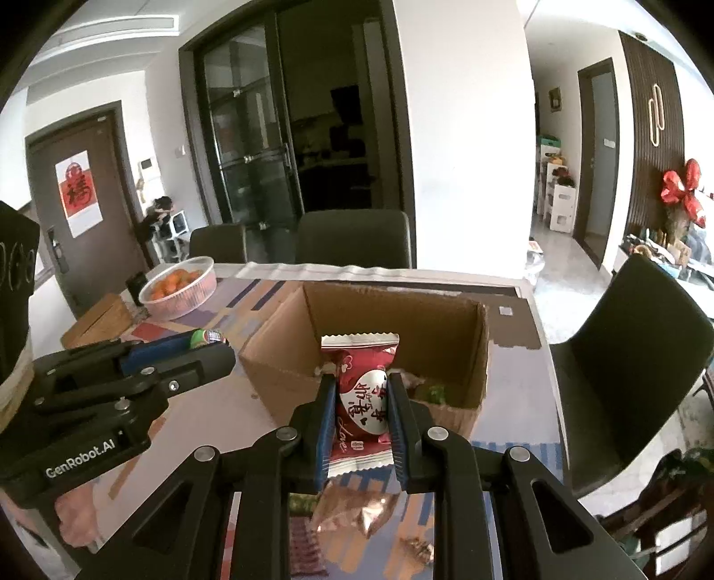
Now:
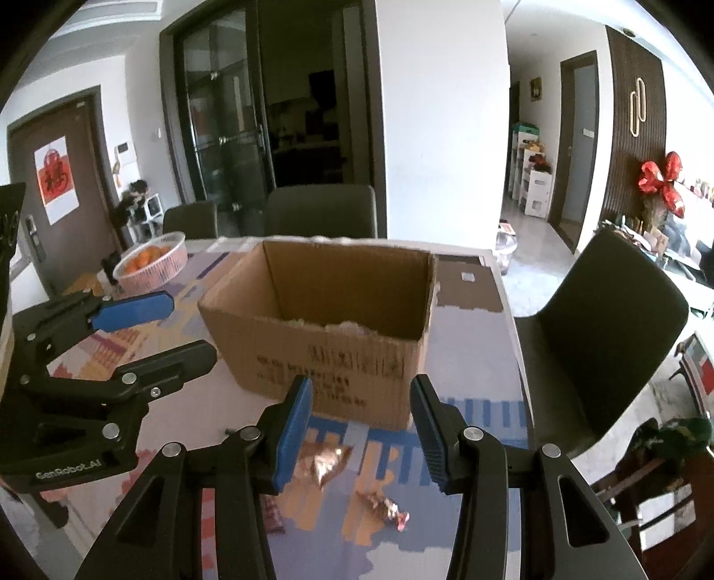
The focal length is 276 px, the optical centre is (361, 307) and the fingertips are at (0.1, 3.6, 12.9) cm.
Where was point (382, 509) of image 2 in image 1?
[425, 554]
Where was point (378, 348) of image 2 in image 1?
[437, 413]
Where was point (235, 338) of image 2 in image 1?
[279, 391]
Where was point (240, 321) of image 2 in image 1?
[285, 377]
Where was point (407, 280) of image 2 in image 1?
[455, 327]
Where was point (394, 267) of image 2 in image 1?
[442, 315]
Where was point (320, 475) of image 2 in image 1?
[367, 525]
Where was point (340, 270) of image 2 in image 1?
[386, 315]
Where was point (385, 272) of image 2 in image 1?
[433, 320]
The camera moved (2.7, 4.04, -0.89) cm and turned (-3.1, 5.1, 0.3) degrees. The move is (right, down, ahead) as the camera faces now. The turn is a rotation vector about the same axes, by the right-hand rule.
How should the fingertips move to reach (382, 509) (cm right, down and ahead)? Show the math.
Match in image 1: (425, 554)
Lens distortion: too large to triangulate
Estimated depth ≈ 20.9 cm
Right of the camera ≈ 2.0 cm
Down from the camera ≈ 19.2 cm
Offset = (right, down, depth) - fingertips = (2.0, 19.2, 20.9) - (0.1, 3.6, 12.9) = (1.9, 15.6, 8.0) cm
Would the fingertips close on that exact spot? no
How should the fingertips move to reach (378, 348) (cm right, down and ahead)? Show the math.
Match in image 1: (437, 413)
Lens distortion: too large to triangulate
Estimated depth ≈ 20.6 cm
Right of the camera = (x - centre x) × depth / focal length = (378 - 361) × 20.6 / 276 = 1.3 cm
Down from the camera = (y - centre y) × depth / focal length = (348 - 307) × 20.6 / 276 = 3.1 cm
Offset = (right, down, depth) - fingertips = (1.3, 3.1, 20.6) - (0.1, 3.6, 12.9) = (1.2, -0.5, 7.7) cm
Would the fingertips close on that exact spot? no
